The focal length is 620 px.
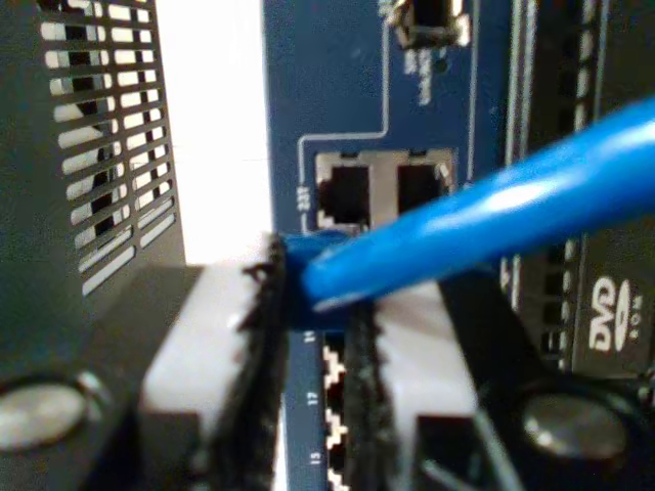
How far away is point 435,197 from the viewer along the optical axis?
0.385ft

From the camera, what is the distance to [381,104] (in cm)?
11.3

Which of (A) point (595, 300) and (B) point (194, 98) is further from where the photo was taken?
(B) point (194, 98)

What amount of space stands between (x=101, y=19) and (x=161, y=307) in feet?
1.189

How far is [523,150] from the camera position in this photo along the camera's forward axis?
106mm

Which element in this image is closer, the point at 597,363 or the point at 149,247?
the point at 597,363

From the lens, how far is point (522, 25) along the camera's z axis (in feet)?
0.337

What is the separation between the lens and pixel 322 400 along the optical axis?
0.131m

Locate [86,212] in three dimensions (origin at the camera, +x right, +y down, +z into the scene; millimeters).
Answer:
(-146, -18, 369)

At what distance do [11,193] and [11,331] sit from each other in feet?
0.215

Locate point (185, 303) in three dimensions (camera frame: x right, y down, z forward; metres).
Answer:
(-0.019, 0.008, 0.081)

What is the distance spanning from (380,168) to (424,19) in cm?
2.7

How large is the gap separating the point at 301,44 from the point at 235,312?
0.054 metres

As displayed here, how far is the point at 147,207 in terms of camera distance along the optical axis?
46.8cm

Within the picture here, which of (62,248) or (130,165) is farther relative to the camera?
(130,165)

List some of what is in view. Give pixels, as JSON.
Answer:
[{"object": "cable", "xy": [491, 219]}]

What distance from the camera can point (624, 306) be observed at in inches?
4.33

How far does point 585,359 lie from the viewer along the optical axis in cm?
11.4
